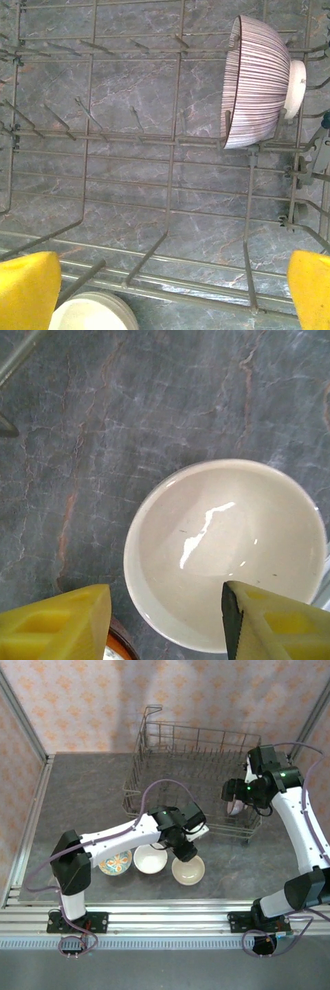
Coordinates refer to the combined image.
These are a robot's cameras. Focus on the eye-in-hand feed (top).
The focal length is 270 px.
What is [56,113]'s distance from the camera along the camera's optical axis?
1.244 ft

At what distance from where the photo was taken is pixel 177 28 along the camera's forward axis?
33.5 centimetres

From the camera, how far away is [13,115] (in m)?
0.367

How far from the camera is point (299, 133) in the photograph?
279 mm

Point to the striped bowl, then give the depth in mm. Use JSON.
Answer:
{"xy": [256, 82], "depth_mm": 182}

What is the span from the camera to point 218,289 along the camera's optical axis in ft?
0.618

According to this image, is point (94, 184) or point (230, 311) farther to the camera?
point (94, 184)

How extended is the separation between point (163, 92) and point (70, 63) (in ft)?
0.466

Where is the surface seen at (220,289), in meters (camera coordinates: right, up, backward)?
(0.039, -0.088, -0.188)

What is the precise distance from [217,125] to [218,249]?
15.1cm

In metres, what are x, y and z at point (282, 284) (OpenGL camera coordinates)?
(0.139, -0.140, -0.311)

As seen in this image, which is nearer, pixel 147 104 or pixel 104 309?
pixel 104 309

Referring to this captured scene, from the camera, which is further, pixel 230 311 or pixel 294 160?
pixel 294 160

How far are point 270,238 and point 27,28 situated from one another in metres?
0.436

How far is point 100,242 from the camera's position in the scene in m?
0.366

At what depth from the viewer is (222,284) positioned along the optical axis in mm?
328

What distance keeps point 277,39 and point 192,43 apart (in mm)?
159

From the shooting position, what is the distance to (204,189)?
1.080 ft
